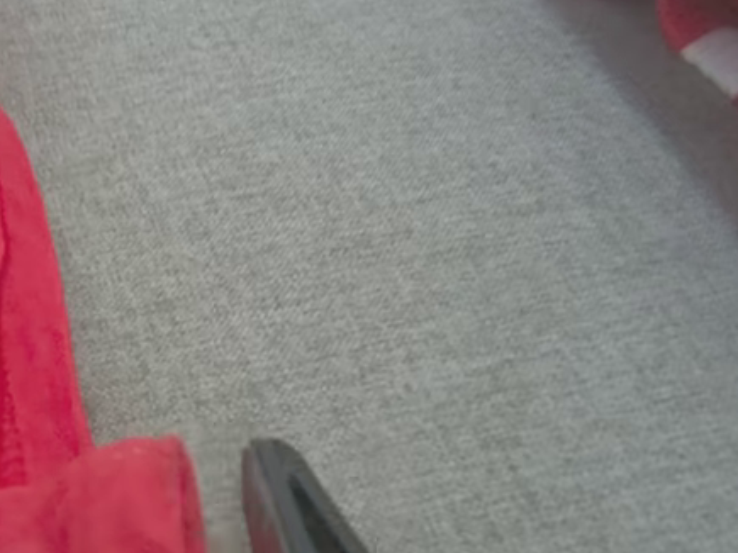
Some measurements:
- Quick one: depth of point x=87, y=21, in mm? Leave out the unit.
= 188
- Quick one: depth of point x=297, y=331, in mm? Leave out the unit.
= 137
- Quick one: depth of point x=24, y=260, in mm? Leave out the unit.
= 131
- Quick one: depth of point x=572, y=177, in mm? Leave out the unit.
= 172
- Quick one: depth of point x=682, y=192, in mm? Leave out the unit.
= 174
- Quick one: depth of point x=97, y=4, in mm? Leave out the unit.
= 193
